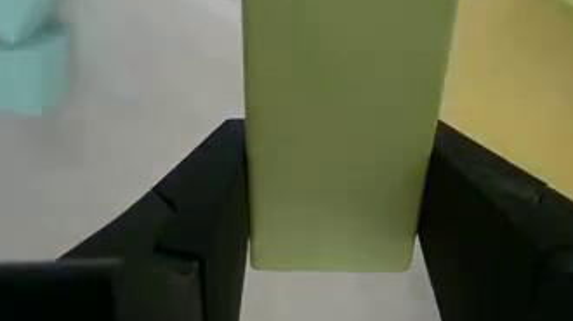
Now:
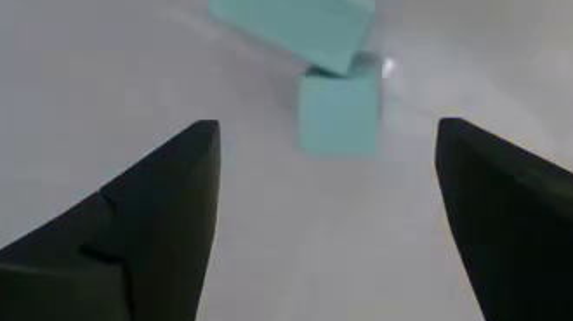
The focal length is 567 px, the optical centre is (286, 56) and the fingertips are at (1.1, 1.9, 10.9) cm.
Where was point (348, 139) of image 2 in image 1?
[23, 99]
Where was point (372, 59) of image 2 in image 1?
[59, 24]
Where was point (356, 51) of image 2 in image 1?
[34, 18]
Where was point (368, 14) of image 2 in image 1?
out of view
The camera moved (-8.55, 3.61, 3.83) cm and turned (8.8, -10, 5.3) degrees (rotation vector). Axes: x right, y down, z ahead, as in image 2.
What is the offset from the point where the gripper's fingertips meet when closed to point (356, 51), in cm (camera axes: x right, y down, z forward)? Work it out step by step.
In image 1: (34, 18)
Lens distortion: small
Without the rotation = (34, 18) rotated by (-8.8, 10, -5.3) degrees = (146, 123)
Disparity in x = 146 - 356 = -210 px
Pixels from centre = 146 - 286 = -140 px
Depth = (focal length · move right - pixels from centre · move ahead) / disparity = (567 · (-8.55) - (-140) · 3.83) / (-210) = (-4847.85 - (-536.2)) / (-210) = -4311.65 / (-210) = 20.5 cm
Right of the camera = (x - centre x) · depth / focal length = (356 - 286) · 20.5 / 567 = 2.5 cm
Down from the camera = (y - centre y) · depth / focal length = (51 - 56) · 20.5 / 567 = -0.2 cm
From the fingertips = (right, down, depth) - fingertips = (2.5, -0.2, 20.5) - (1.1, 1.9, 10.9) = (1.4, -2.1, 9.6) cm
Would the fingertips close on that exact spot? no
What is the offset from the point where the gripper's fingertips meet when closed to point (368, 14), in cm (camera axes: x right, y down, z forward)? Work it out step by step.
In image 1: out of view, so can't triangulate
Depth by eye ≈ 21.2 cm
Right of the camera = (x - centre x) · depth / focal length = (368 - 286) · 21.2 / 567 = 3.1 cm
Down from the camera = (y - centre y) · depth / focal length = (14 - 56) · 21.2 / 567 = -1.6 cm
From the fingertips = (right, down, depth) - fingertips = (3.1, -1.6, 21.2) - (1.1, 1.9, 10.9) = (2.0, -3.5, 10.3) cm
Would the fingertips close on that exact spot? no
